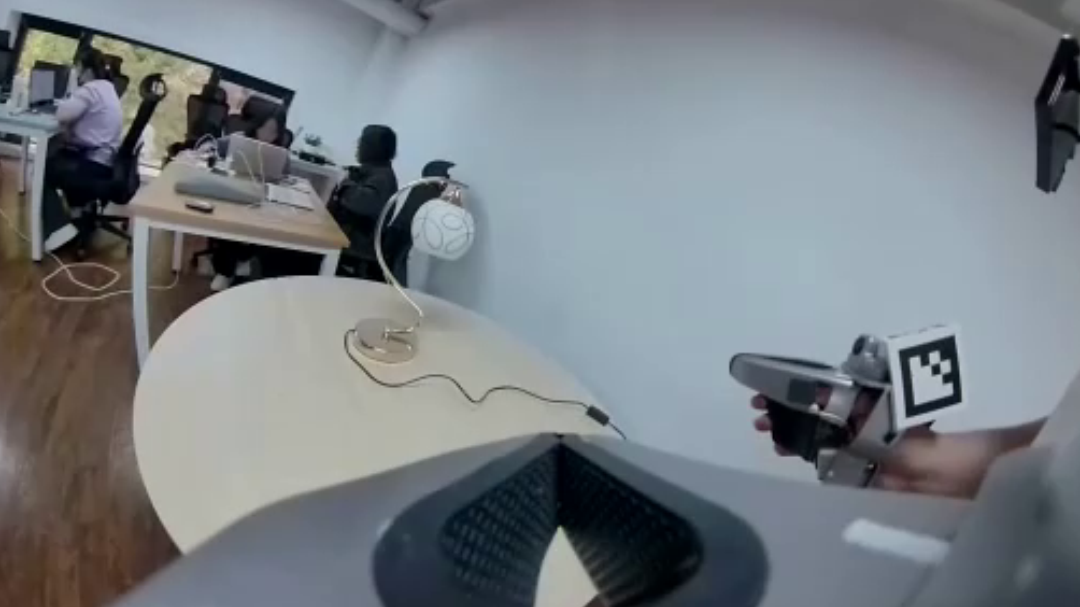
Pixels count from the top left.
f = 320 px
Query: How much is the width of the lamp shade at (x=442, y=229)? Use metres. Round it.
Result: about 0.12 metres
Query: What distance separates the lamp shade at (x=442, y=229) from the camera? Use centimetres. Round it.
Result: about 59 centimetres
